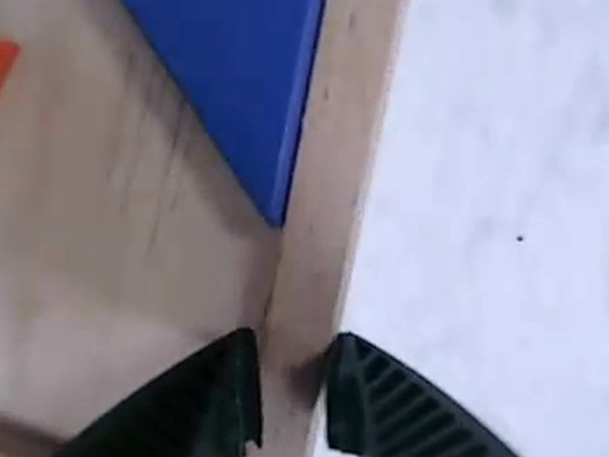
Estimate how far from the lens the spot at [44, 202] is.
About 6.2 in from the camera.
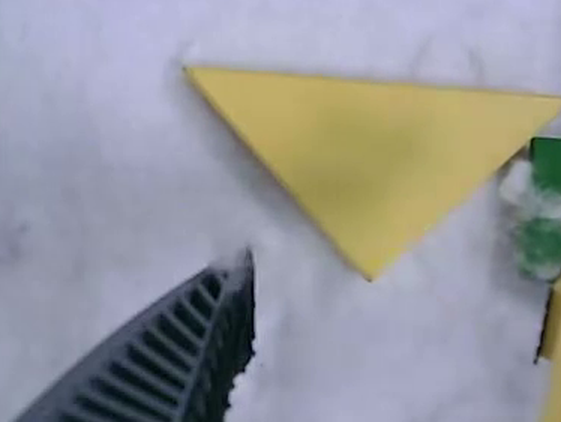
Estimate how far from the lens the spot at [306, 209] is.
About 5.8 in from the camera.
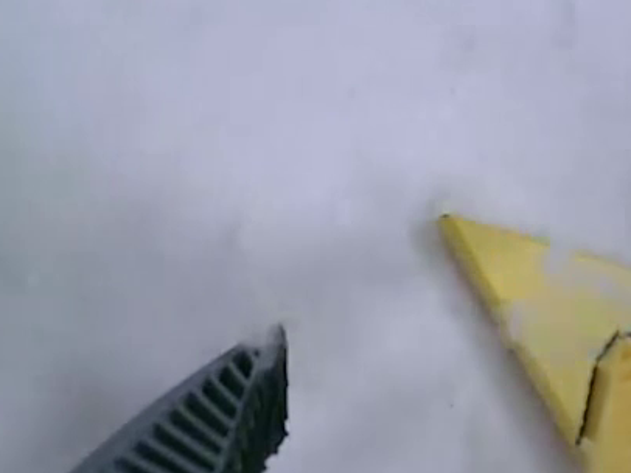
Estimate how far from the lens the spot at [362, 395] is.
About 5.8 in from the camera.
